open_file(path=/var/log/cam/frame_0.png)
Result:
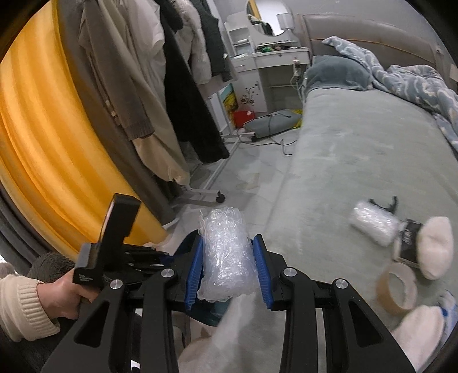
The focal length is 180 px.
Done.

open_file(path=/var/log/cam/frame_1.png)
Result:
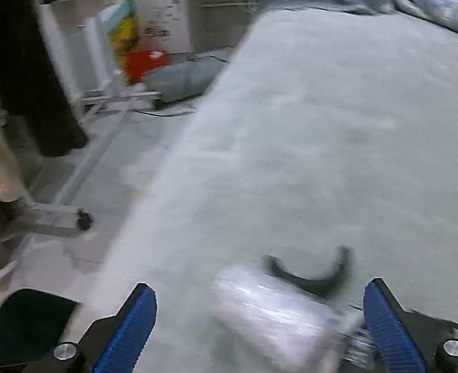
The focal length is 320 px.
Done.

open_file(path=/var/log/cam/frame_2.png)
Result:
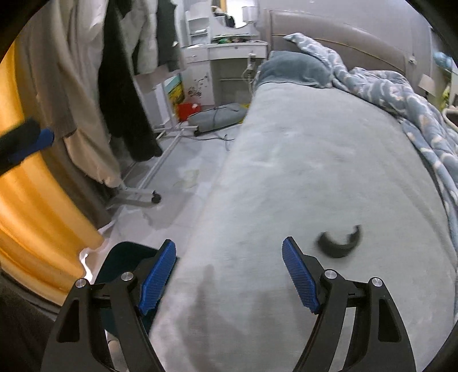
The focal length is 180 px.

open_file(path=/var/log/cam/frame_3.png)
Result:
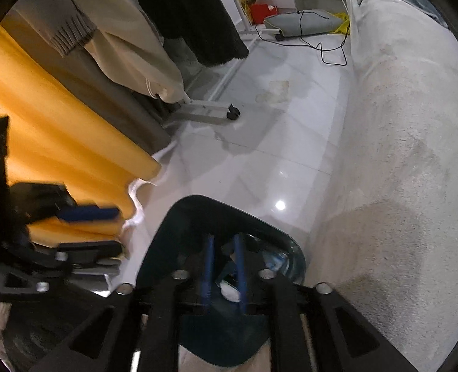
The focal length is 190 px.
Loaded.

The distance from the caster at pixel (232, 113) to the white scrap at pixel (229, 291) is 22 inches.
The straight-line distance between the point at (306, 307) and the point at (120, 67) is 20 inches.
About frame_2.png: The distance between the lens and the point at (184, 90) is 55 inches.
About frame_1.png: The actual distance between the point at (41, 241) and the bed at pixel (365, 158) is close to 35 inches.
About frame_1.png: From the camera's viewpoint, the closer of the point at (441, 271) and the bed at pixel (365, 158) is the point at (441, 271).
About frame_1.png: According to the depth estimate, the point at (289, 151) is 11 inches from the camera.
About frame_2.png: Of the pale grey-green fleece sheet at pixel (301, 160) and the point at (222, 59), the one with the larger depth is the point at (222, 59).
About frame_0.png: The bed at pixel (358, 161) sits 10 inches from the camera.
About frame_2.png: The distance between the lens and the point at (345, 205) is 7 inches.
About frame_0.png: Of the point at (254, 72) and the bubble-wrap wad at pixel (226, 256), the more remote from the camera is the point at (254, 72).
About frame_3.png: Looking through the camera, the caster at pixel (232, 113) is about 25 inches away.
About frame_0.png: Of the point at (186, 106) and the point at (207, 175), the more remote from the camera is the point at (207, 175).
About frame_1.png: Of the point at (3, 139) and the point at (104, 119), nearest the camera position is the point at (3, 139).
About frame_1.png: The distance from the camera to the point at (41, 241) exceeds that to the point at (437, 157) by 22 inches.
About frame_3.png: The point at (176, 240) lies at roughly 12 inches from the camera.
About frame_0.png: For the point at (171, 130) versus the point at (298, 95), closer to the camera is the point at (171, 130).
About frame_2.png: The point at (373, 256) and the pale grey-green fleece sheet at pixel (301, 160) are 7 inches apart.
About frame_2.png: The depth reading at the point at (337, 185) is 8 inches.
